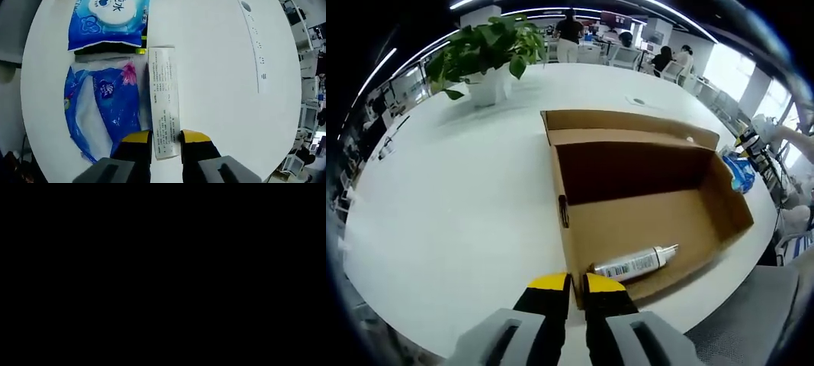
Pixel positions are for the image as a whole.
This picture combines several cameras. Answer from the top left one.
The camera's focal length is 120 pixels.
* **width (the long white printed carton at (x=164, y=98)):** 0.026 m
